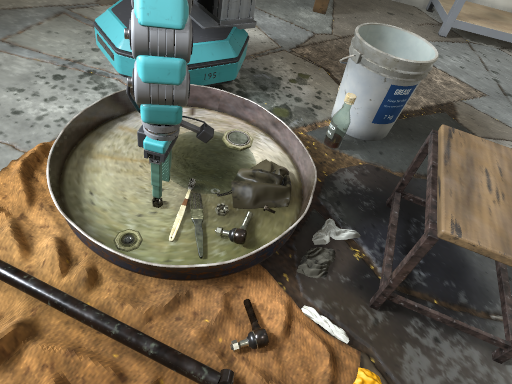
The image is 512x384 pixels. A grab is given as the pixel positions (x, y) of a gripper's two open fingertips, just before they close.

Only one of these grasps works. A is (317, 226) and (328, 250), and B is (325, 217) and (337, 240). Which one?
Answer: B

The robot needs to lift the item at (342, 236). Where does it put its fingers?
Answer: [[325, 218], [338, 240]]

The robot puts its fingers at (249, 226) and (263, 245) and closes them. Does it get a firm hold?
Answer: No

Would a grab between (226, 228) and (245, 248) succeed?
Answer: Yes

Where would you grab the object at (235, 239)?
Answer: [[236, 224], [251, 242]]

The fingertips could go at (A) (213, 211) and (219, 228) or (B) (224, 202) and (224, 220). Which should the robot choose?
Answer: B

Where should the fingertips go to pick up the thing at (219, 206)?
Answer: [[208, 208], [235, 213]]

